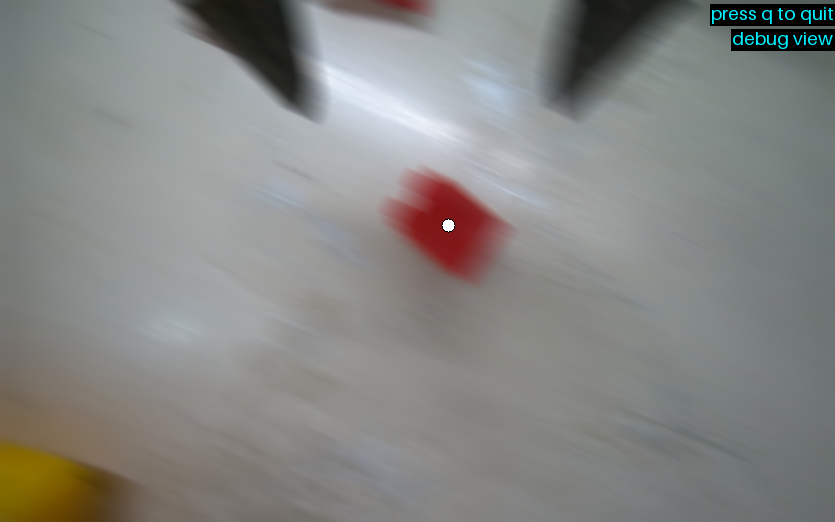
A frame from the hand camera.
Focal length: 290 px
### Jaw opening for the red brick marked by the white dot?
approx. 3.8 centimeters

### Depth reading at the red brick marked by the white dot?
approx. 13.3 centimeters

